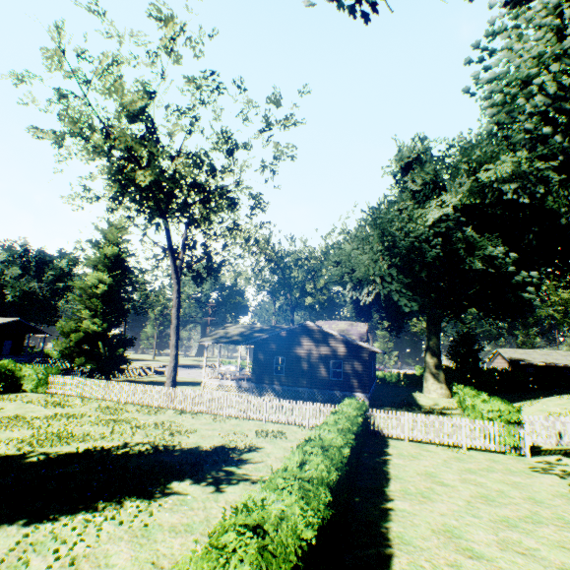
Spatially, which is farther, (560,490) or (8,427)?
(8,427)

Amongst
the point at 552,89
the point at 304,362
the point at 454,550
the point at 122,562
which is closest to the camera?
the point at 122,562

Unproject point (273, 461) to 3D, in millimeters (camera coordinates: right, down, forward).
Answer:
(-434, 6584, 11552)

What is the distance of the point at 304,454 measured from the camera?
7341 mm

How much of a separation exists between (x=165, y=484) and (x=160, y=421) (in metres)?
8.16

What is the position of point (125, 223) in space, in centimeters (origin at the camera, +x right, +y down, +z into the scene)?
(-1356, -514, 2700)

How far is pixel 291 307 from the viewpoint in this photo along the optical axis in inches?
1954

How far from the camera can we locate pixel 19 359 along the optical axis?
159 ft

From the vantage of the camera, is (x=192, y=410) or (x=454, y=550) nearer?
(x=454, y=550)

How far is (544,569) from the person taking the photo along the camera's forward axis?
621 centimetres

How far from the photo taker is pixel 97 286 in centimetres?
3012

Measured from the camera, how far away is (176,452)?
11923 millimetres

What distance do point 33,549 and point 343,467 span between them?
6.45 metres

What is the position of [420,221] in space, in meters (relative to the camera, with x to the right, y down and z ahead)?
(10.80, -4.95, 25.14)

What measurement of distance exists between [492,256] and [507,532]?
1964 cm

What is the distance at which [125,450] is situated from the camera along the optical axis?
38.2 ft

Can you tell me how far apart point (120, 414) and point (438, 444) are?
1687 cm

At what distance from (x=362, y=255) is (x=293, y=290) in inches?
674

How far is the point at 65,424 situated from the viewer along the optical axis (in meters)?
14.9

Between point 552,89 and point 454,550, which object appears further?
point 552,89

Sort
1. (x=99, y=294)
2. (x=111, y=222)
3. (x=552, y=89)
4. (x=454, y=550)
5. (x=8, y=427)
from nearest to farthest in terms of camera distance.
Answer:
(x=454, y=550), (x=552, y=89), (x=8, y=427), (x=99, y=294), (x=111, y=222)

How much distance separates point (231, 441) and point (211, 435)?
131 centimetres

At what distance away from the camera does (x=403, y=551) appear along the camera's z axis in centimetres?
653
